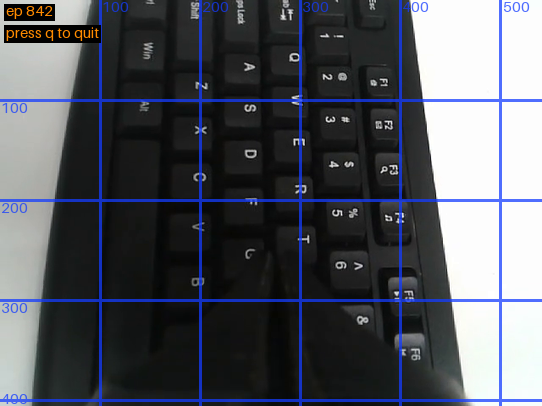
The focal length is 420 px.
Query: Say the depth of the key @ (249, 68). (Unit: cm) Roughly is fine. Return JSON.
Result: {"result_cm": 17}
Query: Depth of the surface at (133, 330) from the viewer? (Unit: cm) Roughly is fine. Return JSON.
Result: {"result_cm": 14}
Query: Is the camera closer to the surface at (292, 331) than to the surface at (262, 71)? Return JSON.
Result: {"result": true}
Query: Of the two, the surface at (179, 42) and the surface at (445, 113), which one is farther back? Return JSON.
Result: {"result": "surface at (445, 113)"}
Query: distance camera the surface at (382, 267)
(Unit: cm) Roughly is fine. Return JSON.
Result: {"result_cm": 15}
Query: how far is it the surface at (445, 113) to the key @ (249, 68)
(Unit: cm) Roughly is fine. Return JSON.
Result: {"result_cm": 10}
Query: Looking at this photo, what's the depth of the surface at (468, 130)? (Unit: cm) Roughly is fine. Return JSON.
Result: {"result_cm": 20}
